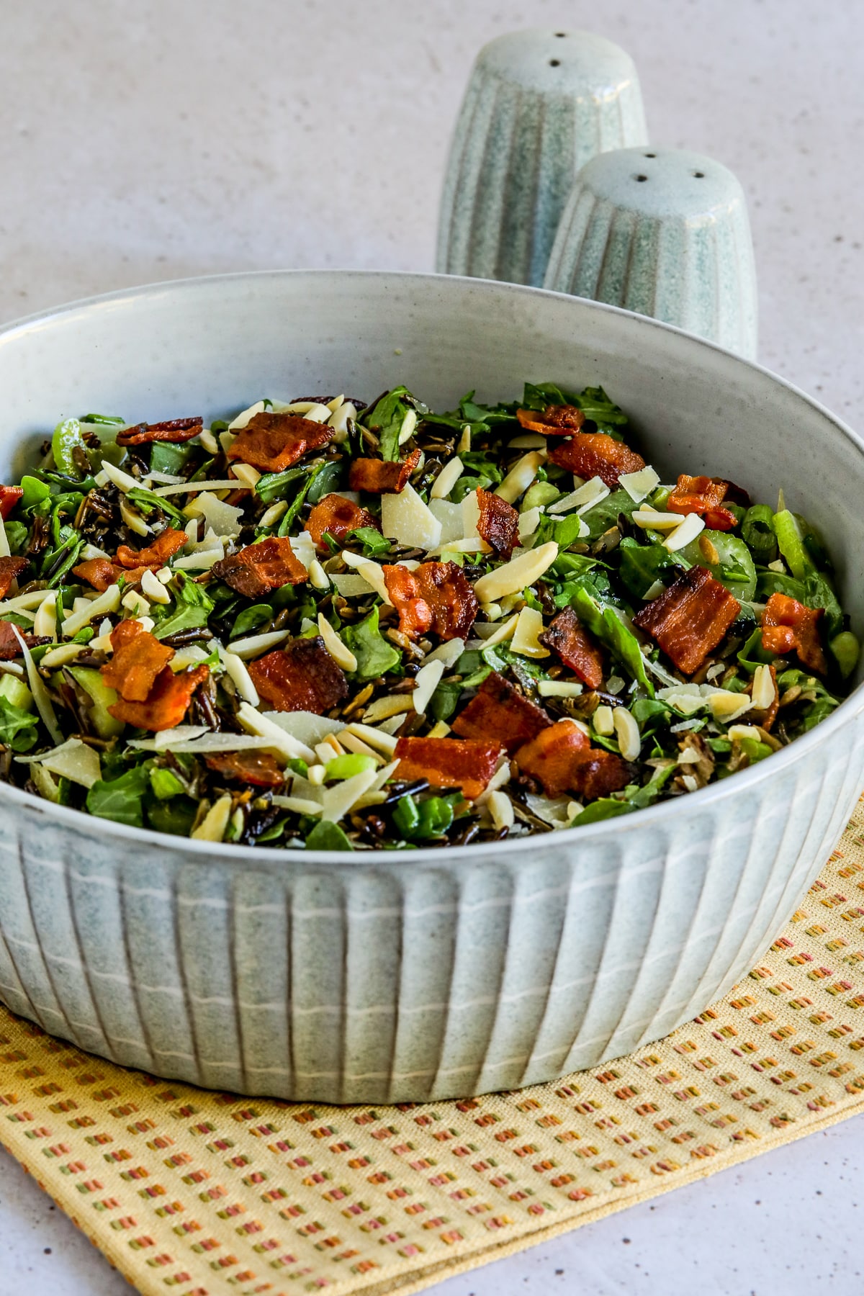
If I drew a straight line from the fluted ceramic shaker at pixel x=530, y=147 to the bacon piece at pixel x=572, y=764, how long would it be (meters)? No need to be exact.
0.33m.
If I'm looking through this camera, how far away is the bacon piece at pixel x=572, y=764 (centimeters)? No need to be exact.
54cm.
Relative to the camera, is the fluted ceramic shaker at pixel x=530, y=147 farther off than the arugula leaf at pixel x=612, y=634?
Yep.
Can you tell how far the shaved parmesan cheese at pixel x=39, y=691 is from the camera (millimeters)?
558mm.
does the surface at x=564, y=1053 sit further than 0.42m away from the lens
Yep.
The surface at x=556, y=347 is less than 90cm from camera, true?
Yep.
